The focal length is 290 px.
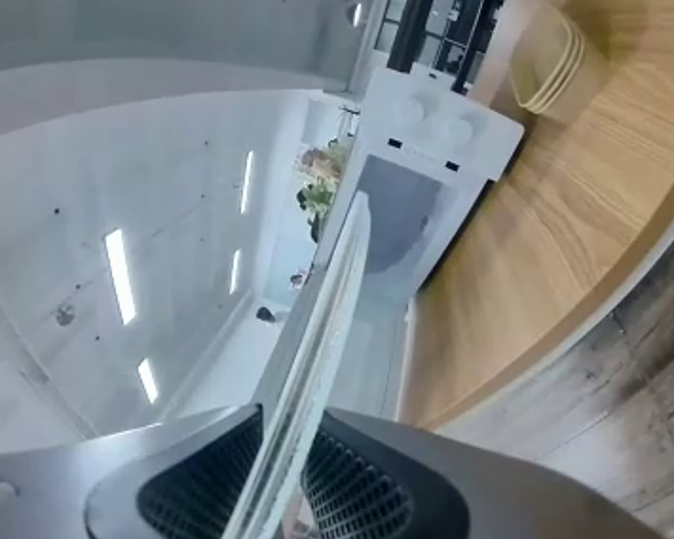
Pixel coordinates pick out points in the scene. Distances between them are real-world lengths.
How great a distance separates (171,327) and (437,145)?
5.117 meters

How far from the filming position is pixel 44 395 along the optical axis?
2.030 meters

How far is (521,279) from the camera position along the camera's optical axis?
0.324 m

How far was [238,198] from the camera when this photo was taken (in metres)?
5.086

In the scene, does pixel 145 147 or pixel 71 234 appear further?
pixel 145 147

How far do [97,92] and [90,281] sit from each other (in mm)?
2621

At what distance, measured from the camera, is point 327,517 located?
0.087 m

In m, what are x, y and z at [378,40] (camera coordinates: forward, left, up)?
(4.900, -0.966, 4.528)

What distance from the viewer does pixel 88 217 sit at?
7.530 feet

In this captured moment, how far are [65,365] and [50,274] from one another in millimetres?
1202

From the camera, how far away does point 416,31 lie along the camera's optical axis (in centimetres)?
74.6

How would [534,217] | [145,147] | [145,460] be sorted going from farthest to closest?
[145,147] > [534,217] > [145,460]

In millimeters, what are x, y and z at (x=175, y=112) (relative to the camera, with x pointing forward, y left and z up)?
(2984, 1963, 1992)

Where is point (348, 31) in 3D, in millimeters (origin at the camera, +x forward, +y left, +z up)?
(4760, -370, 4672)

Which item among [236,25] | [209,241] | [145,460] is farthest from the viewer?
[209,241]

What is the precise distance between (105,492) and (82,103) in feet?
4.694

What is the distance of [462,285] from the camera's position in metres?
0.470

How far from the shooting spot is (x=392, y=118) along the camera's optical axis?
1.312ft

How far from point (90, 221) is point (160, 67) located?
2.118m

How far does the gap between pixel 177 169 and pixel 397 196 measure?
3.689m

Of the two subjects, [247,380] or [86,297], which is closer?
[86,297]

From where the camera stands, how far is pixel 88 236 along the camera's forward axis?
2361 mm

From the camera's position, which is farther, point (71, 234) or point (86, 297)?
point (86, 297)
